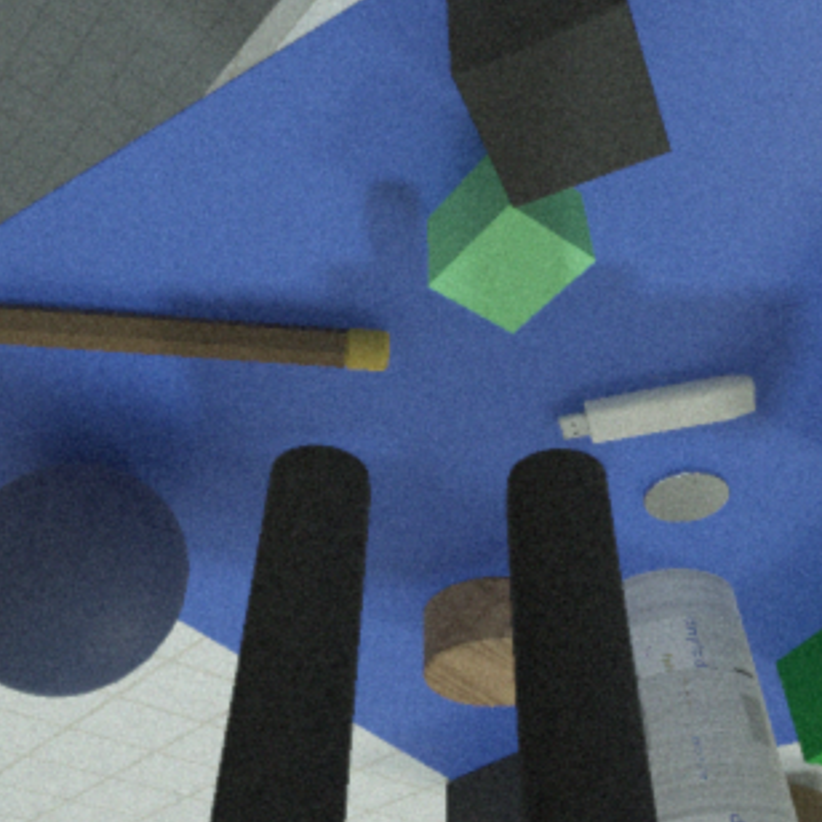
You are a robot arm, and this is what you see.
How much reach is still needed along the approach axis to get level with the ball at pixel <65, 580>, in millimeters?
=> 40
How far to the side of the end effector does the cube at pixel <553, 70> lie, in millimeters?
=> 16 right
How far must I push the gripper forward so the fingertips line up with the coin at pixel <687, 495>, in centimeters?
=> 8.5
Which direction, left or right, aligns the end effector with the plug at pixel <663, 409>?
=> right
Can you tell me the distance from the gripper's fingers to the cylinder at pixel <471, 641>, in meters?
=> 0.181
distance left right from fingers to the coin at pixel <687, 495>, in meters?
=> 0.069 right
